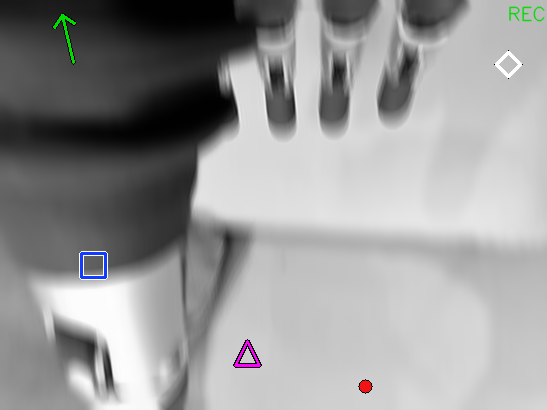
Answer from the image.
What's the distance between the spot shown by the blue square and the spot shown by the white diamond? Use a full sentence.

The Euclidean distance from the spot shown by the blue square to the spot shown by the white diamond measures 19.8 centimetres.

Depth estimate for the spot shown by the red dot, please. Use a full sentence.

The spot shown by the red dot has a depth from the camera of 25.3 centimetres.

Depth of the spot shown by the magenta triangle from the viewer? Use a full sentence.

The spot shown by the magenta triangle appears at a camera distance of 32.1 centimetres.

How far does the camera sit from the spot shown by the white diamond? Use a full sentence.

The spot shown by the white diamond has a depth from the camera of 18.4 centimetres.

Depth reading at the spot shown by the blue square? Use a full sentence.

The distance from the camera to the spot shown by the blue square is 6.7 centimetres.

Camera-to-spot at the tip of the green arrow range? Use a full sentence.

In camera coordinates, the spot at the tip of the green arrow has a depth of 4.2 centimetres.

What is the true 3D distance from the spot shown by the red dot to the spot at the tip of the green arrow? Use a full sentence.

distance from the spot shown by the red dot to the spot at the tip of the green arrow is roughly 26.6 centimetres

